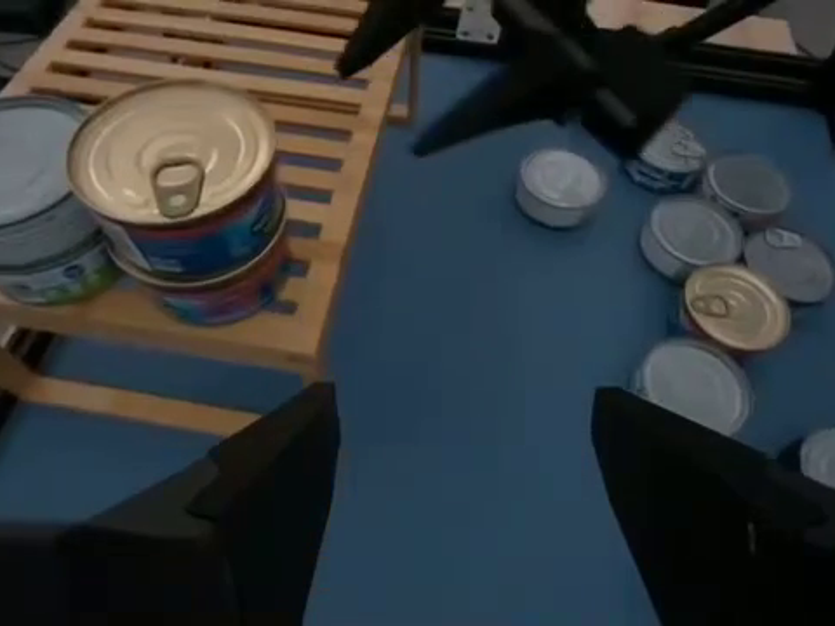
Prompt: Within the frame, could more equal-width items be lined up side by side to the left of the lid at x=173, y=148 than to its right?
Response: No

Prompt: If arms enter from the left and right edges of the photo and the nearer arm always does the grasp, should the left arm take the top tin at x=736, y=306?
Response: No

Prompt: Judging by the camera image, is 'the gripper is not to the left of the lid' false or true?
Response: True

